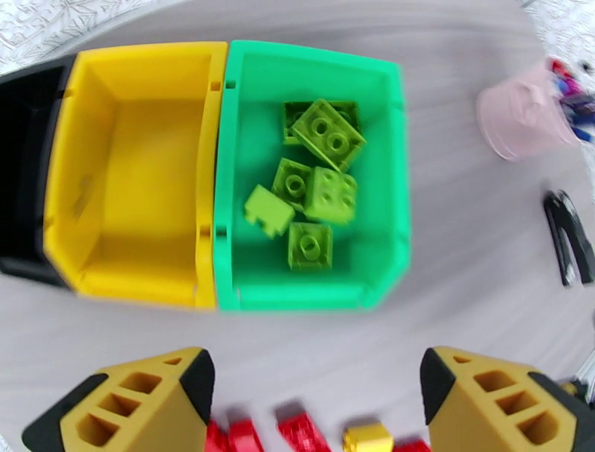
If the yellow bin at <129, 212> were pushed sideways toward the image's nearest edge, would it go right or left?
Left
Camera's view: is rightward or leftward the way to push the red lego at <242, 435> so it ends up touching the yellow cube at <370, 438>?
Rightward
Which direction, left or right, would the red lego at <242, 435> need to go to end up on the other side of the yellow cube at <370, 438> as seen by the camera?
Right
